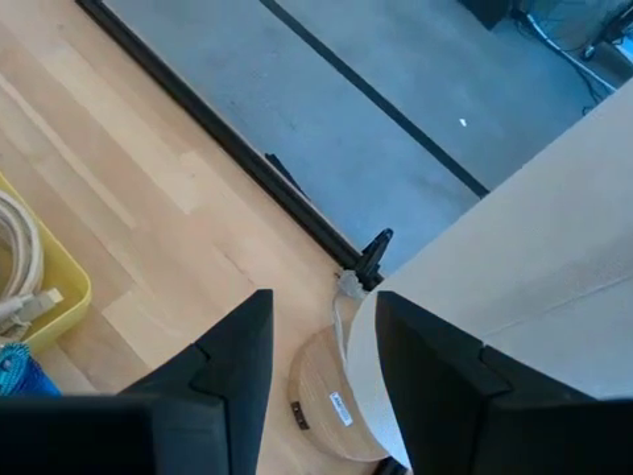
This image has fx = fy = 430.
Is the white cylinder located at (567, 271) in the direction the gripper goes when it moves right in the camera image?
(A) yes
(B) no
A
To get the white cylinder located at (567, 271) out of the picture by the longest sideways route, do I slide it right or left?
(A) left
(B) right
A
